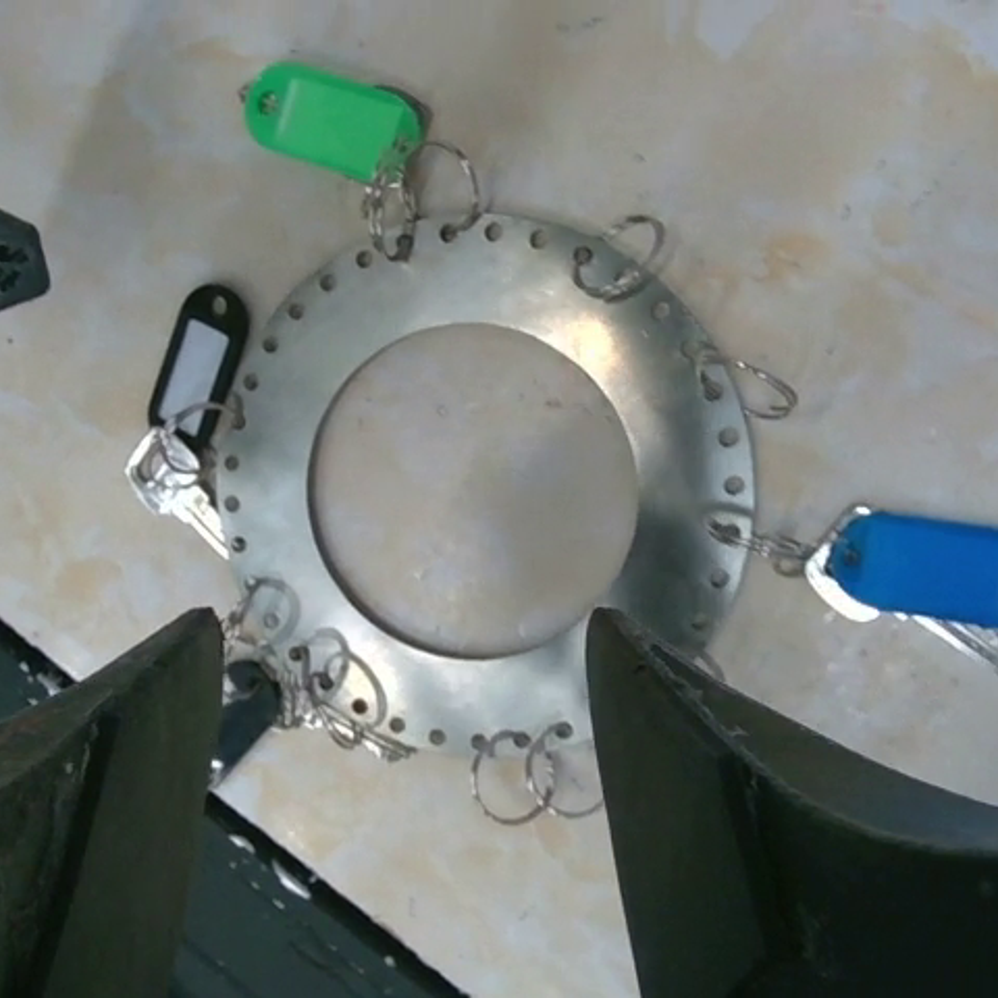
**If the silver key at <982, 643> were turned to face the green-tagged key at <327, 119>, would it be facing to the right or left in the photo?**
left

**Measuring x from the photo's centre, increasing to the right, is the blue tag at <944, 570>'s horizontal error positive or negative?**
positive

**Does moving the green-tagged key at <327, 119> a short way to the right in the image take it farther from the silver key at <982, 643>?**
no

